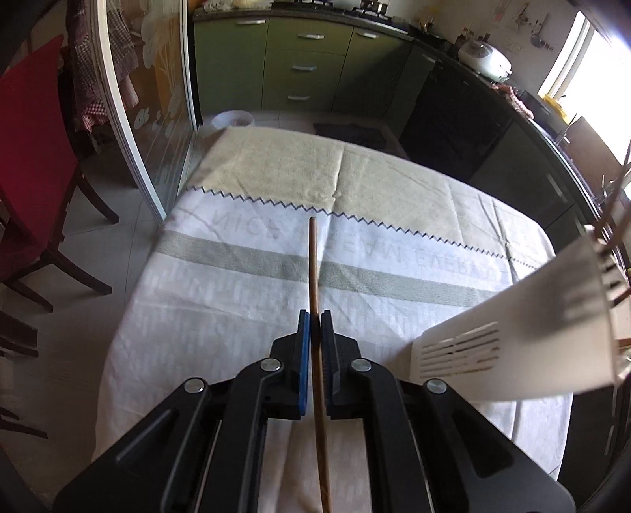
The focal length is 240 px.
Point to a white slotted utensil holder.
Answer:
[525,336]

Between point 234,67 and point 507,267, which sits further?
point 234,67

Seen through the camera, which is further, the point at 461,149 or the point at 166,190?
the point at 461,149

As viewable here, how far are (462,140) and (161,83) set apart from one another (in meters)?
1.349

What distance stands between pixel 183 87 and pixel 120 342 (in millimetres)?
1354

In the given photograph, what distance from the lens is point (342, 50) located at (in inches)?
40.29

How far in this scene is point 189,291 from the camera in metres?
0.170

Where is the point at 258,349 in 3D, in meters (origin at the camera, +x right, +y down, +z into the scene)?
(-0.039, 0.064, 0.161)

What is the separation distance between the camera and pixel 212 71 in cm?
100.2

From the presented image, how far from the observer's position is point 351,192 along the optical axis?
24.4 cm

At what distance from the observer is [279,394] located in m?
0.070

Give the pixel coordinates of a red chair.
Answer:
[32, 150]

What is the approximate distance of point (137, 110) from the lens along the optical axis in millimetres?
500

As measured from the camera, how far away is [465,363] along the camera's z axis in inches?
4.15

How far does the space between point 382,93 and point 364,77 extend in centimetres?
19.8

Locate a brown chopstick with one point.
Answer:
[313,261]

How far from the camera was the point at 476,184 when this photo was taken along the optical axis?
0.884m

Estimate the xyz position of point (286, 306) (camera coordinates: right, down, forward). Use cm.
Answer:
(-2.1, 3.6, 17.8)

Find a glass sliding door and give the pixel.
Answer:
(158, 111)

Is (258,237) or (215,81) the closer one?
(258,237)

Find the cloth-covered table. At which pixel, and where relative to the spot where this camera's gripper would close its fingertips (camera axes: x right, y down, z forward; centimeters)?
[237,284], offset (-5.9, -1.5, 5.0)

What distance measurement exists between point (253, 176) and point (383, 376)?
8.66 inches
